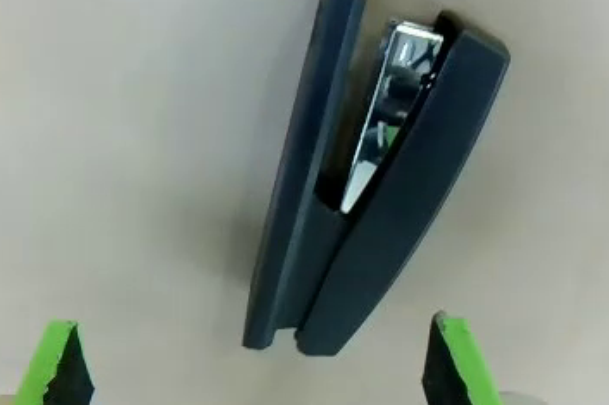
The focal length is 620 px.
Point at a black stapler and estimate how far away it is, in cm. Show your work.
Position in the image: (347, 221)
Edge pixels: (283, 153), (447, 193)
Size in the image = sqrt((447 - 283)^2 + (193 - 153)^2) = 169 px
Physical size: about 4.8 cm
Depth = focal length * physical size / size in the image = 620 * 4.8 / 169 = 17.6 cm
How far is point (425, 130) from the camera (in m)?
0.16
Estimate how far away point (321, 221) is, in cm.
17.7
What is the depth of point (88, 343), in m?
0.24
